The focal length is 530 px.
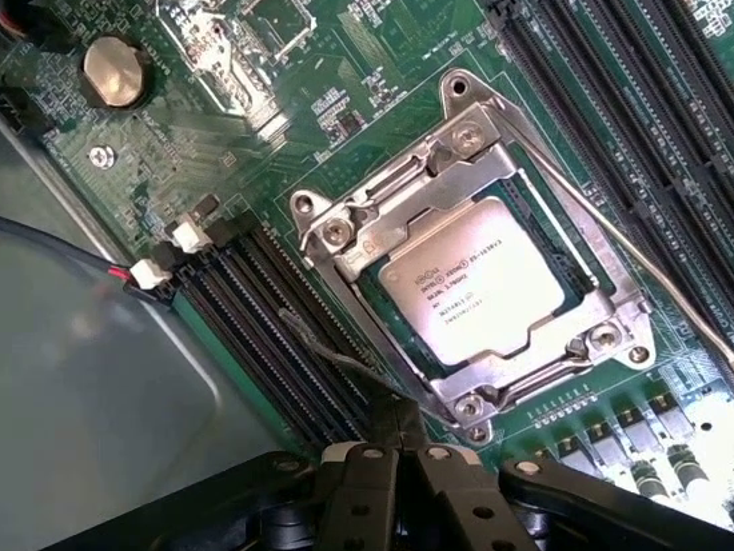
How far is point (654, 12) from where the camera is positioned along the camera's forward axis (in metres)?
0.127

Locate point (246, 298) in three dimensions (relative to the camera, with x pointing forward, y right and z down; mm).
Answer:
(175, -40, 8)

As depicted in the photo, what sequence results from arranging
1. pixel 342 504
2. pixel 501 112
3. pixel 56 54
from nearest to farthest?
pixel 342 504
pixel 501 112
pixel 56 54

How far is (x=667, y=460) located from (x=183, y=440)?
0.498ft

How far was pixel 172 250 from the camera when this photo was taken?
15.6 cm

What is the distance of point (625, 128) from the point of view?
0.137 meters

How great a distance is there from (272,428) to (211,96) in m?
0.117

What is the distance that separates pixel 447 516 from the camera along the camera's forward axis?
0.277 ft

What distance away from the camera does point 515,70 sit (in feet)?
0.459

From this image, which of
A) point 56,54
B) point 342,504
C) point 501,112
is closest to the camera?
point 342,504

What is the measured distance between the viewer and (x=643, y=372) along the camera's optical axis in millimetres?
160

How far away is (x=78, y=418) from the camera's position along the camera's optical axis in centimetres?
13.5

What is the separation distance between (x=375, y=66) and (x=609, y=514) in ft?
0.396

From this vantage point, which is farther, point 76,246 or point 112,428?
point 76,246

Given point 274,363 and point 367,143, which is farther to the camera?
point 274,363

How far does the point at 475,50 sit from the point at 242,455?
14.6 centimetres

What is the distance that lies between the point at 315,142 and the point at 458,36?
49 millimetres

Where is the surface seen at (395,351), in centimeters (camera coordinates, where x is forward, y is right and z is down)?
(16.9, 0.9, 2.4)

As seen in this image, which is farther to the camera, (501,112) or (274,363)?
(274,363)

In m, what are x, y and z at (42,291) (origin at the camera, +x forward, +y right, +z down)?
(0.146, -0.093, 0.005)

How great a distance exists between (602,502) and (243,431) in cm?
12.7

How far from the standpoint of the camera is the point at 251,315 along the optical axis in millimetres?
174

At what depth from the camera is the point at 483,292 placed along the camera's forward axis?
0.153 meters
